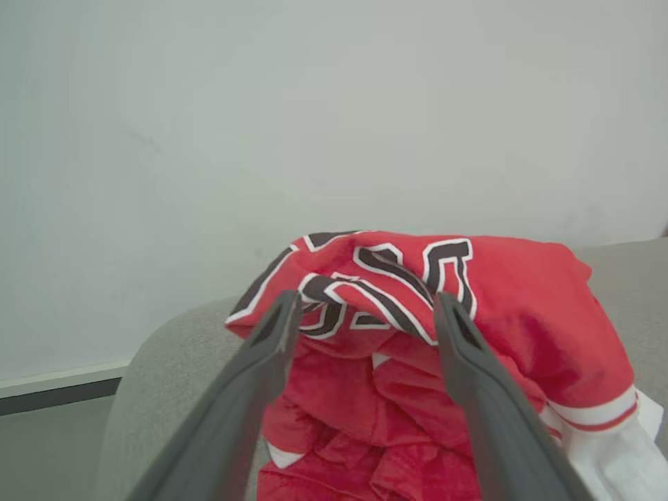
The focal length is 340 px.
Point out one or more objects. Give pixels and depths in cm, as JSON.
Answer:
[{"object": "jersey", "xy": [414, 279], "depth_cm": 11.7}]

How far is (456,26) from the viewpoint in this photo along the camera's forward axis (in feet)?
1.55

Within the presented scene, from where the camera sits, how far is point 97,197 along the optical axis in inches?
17.89

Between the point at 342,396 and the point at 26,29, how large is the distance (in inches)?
18.74

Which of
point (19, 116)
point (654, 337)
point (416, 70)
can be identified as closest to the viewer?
point (654, 337)

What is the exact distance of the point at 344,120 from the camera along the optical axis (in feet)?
1.62

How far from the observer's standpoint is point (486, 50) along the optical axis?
497 mm

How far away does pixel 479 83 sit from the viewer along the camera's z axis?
0.52 m

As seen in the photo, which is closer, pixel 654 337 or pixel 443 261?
pixel 443 261

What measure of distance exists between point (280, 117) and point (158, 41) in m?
0.15

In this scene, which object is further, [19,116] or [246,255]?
[246,255]

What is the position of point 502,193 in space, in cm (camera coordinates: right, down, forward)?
(32.4, -11.1, 63.4)

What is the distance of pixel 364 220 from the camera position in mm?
580

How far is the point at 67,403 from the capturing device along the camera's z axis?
0.56 meters

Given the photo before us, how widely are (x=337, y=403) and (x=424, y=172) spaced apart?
1.595 ft

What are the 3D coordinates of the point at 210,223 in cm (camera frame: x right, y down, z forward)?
(-17.5, -3.8, 51.1)

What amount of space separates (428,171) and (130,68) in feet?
1.39

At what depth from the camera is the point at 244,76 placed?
0.44 metres
